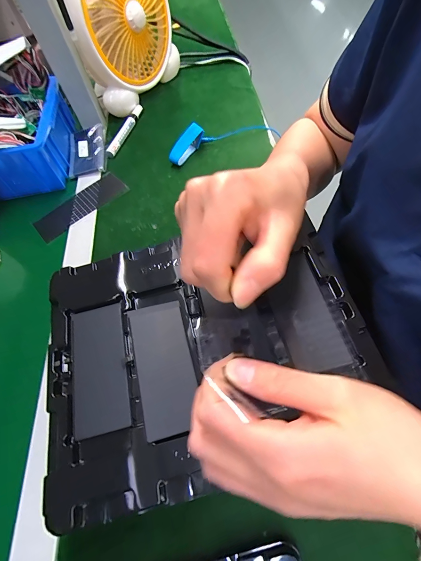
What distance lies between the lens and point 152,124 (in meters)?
0.52

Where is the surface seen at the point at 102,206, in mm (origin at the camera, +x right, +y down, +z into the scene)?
(-166, -114, 427)

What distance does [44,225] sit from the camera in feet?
1.38

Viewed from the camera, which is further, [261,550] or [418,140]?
[261,550]

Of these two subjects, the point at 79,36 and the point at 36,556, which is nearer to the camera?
the point at 36,556

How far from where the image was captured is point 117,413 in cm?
22.6

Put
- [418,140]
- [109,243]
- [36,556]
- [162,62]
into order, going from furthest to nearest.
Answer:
1. [162,62]
2. [109,243]
3. [36,556]
4. [418,140]

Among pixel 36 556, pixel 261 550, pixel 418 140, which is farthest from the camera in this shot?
pixel 36 556

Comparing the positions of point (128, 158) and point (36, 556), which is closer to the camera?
point (36, 556)

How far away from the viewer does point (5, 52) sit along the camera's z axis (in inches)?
16.94

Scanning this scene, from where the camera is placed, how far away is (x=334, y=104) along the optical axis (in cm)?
29.0

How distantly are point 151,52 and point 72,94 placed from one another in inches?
8.16

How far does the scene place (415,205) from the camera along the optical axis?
0.18 metres

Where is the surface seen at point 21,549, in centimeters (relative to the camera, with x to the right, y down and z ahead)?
(-16.0, 22.7, 23.3)

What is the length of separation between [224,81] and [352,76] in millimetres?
405

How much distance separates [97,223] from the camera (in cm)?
41.0

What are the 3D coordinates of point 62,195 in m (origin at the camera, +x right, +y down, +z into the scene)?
(-0.249, -0.144, 0.466)

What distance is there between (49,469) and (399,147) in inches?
13.48

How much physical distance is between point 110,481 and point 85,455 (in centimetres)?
2.8

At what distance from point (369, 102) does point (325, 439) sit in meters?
0.27

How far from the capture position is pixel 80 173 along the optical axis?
1.517 feet

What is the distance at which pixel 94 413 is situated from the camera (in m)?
0.23

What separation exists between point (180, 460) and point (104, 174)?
0.43 m
